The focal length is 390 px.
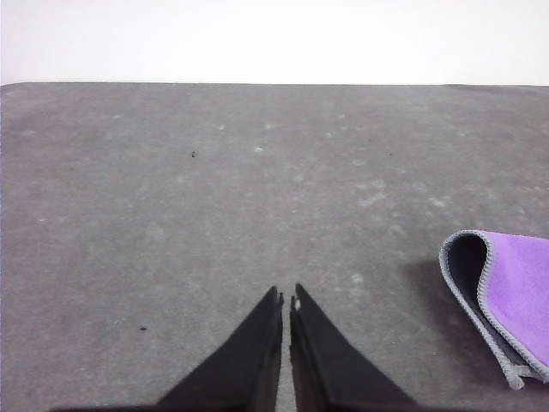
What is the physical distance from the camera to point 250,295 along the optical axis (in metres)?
0.277

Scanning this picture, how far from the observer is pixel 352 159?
0.466 metres

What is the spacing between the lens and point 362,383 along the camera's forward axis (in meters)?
0.074

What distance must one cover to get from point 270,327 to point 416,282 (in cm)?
22.5

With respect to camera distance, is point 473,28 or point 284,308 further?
point 473,28

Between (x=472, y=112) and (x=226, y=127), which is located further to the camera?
(x=472, y=112)

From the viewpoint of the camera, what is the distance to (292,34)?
65.8 cm

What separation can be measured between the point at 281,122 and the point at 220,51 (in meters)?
0.207

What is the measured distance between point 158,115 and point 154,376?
418mm

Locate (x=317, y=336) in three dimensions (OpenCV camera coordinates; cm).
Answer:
(0.8, 3.1, 9.2)

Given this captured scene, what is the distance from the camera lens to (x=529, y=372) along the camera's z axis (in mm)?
230

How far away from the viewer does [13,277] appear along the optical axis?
283mm

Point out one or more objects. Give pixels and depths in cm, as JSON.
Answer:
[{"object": "cloth", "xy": [515, 301], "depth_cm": 26.1}]

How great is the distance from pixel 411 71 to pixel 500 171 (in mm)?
326

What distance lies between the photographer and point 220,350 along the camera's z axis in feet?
0.282

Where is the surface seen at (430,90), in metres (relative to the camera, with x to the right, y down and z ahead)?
(0.261, -0.207, 0.706)

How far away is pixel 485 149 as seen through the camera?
19.72 inches

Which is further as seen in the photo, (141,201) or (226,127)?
(226,127)
